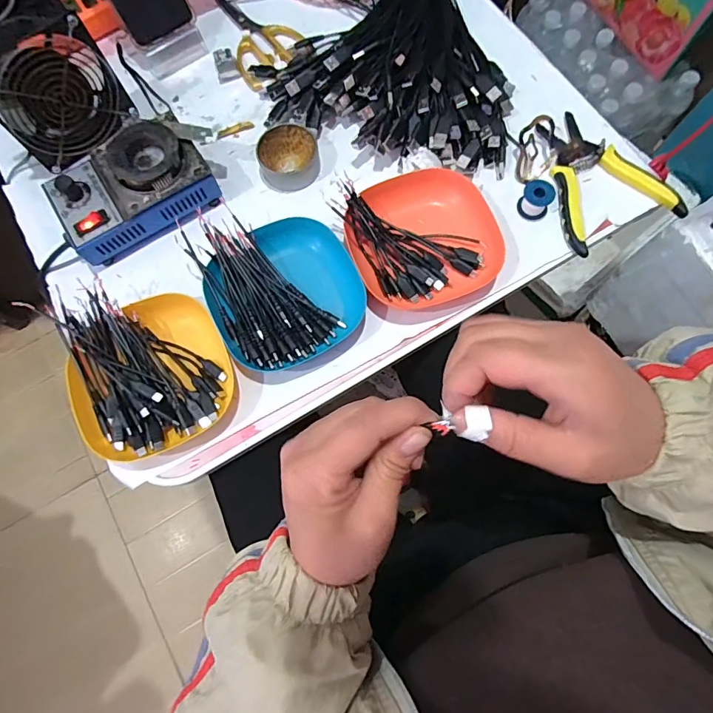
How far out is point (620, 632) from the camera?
0.21 m

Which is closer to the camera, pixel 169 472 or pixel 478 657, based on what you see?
pixel 478 657

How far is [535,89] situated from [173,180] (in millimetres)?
401

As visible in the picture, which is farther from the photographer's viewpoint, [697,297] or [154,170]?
[697,297]

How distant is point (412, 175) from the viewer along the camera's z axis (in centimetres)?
44.6

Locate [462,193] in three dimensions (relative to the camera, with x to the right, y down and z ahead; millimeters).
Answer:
(103, -159, 433)

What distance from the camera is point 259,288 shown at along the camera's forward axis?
0.42 meters

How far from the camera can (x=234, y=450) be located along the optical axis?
1.330 ft

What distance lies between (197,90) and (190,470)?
43.0 cm

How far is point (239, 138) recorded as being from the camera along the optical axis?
19.50 inches

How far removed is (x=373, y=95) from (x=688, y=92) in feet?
2.50

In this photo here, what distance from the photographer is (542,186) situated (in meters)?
0.43

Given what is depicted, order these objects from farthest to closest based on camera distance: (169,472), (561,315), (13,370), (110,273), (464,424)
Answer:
1. (13,370)
2. (561,315)
3. (110,273)
4. (169,472)
5. (464,424)

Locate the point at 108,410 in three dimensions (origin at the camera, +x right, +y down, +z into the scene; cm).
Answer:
(-22.1, 4.8, 39.5)

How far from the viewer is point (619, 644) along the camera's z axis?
0.21 metres

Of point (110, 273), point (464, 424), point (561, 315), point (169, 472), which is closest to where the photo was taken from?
point (464, 424)

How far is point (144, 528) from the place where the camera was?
2.828ft

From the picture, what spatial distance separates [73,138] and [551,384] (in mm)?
531

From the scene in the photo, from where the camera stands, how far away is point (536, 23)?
89.4cm

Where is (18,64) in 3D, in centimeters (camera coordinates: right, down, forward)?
(-31.6, -27.3, 41.5)

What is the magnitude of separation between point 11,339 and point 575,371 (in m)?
1.23

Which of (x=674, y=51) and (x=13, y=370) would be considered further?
(x=13, y=370)

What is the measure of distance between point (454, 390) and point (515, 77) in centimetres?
45.2
